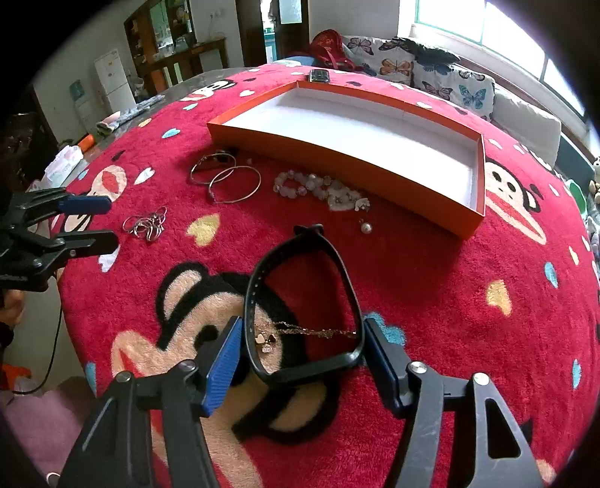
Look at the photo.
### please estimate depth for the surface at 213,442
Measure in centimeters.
9.1

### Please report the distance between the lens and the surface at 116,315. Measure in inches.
5.2

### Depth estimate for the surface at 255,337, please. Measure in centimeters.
12.4

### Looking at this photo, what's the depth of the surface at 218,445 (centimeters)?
9.1

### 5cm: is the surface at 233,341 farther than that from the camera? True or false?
true

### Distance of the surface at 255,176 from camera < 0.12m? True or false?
false

